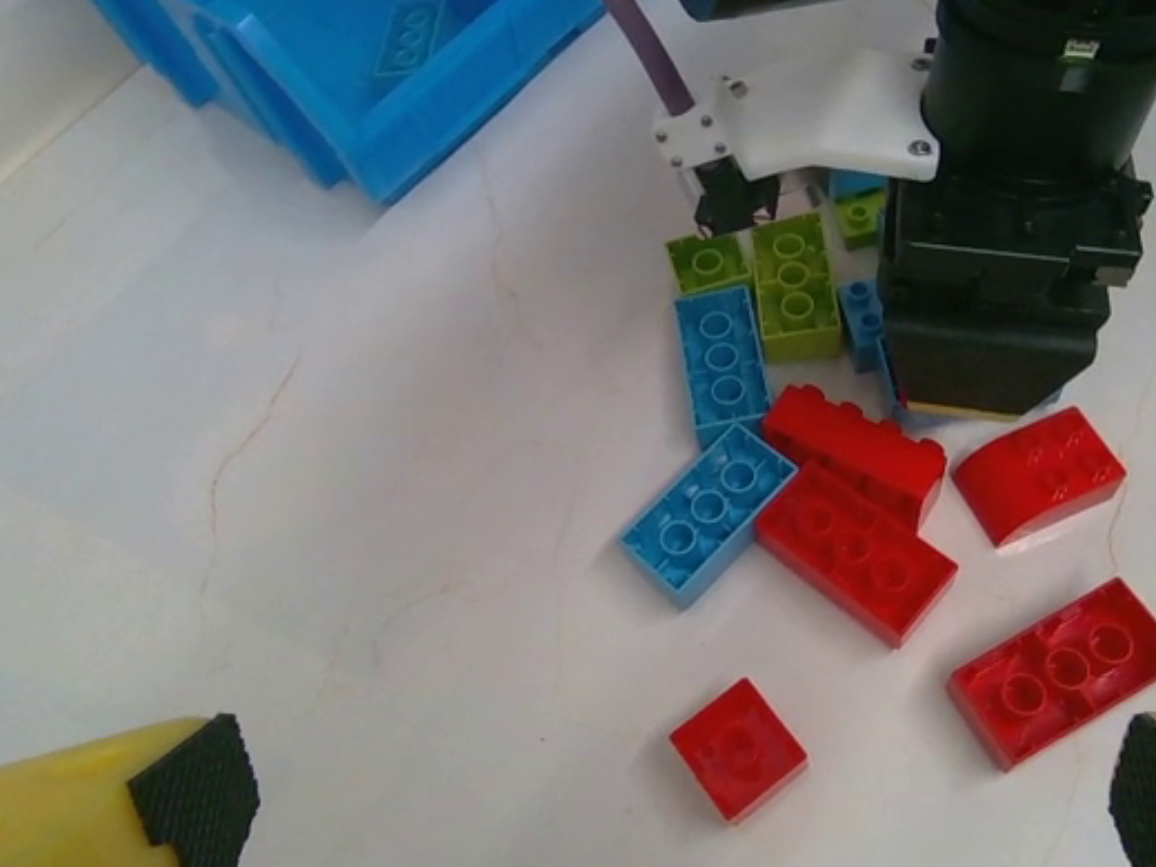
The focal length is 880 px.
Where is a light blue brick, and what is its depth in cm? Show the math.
Position in the image: (861, 301)
Edges: (856, 284), (874, 367)
Size in the image = √((874 − 856)² + (367 − 284)²) = 85 px
True size ≈ 3.4 cm
Distance = focal length × true size ÷ size in the image = 880 × 3.4 ÷ 85 = 35.2 cm
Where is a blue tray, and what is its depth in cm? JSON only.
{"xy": [361, 30], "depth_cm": 53.0}
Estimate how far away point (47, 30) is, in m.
0.537
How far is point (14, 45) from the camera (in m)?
0.526
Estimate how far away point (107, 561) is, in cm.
37.7
